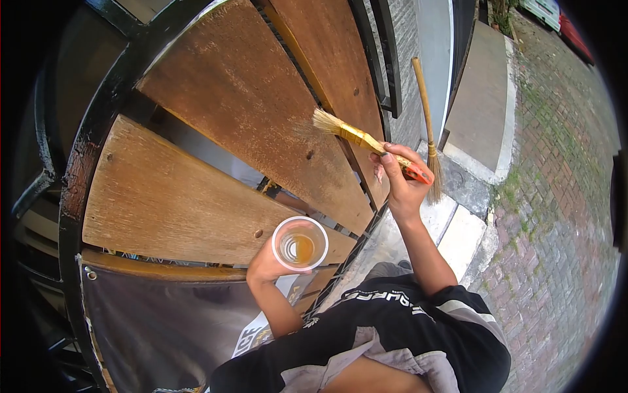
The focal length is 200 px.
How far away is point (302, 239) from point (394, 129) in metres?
0.672

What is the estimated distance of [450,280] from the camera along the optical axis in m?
0.312

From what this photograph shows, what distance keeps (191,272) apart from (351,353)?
261 millimetres

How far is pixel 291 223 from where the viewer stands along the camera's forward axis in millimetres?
349

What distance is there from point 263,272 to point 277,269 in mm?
28

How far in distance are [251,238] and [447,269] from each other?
1.230 feet

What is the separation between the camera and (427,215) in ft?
4.302

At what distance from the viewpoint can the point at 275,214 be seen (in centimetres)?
35.5

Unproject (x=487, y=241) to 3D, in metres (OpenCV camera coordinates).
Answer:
(1.346, 0.321, 1.162)

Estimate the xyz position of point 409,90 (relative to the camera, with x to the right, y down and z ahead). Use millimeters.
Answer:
(435, -532, 792)

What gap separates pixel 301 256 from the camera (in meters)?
0.399

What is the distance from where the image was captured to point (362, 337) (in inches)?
7.97

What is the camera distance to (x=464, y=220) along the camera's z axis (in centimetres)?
124.7

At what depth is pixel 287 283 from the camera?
588 millimetres

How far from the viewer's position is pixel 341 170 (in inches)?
18.87

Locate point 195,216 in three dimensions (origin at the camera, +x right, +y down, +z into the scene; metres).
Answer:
(-0.156, 0.019, 0.219)
